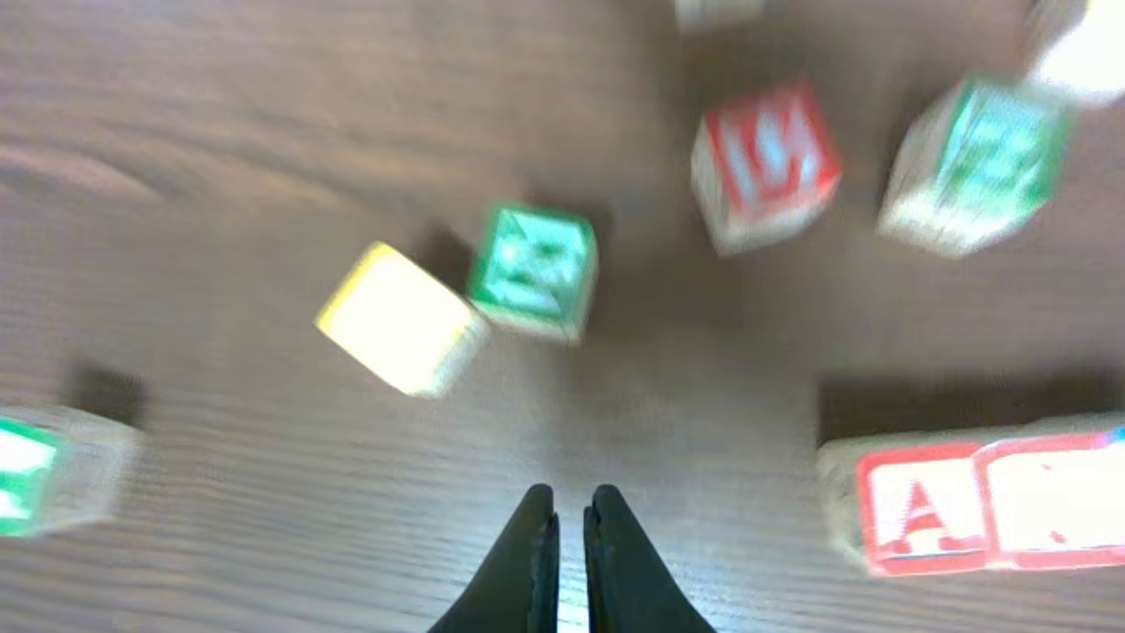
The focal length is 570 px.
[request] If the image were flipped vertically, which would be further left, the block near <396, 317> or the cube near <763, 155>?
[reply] The block
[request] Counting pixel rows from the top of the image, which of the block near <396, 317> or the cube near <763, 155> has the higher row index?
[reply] The block
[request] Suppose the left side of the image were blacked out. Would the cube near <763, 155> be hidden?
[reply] No
